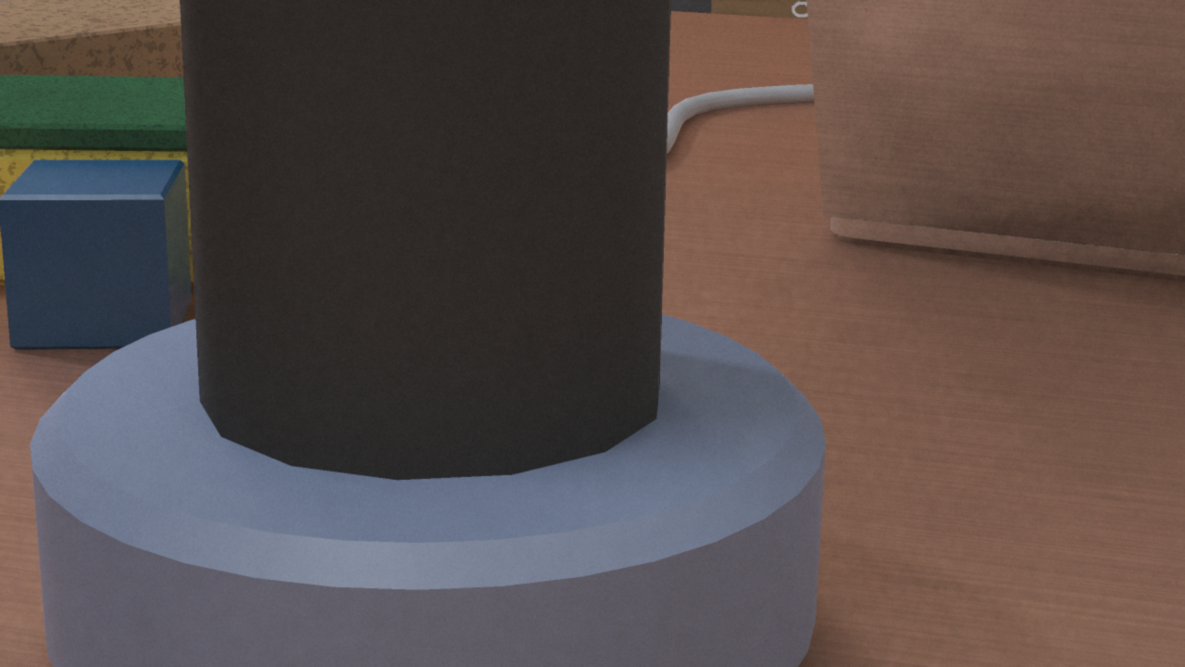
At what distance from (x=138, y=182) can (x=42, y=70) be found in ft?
0.369

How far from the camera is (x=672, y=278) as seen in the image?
44.8cm

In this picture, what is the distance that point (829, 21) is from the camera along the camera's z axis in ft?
1.435

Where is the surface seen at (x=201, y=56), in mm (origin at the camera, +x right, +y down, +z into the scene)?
(-48, -34, 236)

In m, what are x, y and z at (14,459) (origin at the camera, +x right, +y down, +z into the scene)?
(-0.101, 0.022, 0.334)

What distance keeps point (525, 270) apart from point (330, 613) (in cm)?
4.7

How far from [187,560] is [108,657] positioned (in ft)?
0.075

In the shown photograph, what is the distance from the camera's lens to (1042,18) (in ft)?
1.370

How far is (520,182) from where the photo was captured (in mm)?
228

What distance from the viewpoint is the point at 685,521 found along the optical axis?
0.230 meters

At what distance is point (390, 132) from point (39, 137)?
0.725ft

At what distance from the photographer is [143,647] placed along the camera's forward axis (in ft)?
0.757

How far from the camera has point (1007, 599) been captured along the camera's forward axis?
0.944ft

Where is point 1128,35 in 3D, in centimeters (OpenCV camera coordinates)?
(11.6, -6.5, 41.3)

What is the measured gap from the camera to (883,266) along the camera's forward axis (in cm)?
46.1

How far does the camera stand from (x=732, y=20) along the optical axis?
2.702 ft

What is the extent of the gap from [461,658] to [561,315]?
0.045m

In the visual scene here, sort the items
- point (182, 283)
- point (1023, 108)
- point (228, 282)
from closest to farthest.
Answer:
point (228, 282), point (182, 283), point (1023, 108)

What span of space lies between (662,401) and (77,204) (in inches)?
6.49

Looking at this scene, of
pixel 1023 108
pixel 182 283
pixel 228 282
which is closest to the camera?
pixel 228 282

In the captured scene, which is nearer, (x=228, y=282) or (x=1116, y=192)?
(x=228, y=282)

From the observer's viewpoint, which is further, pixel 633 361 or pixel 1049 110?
pixel 1049 110
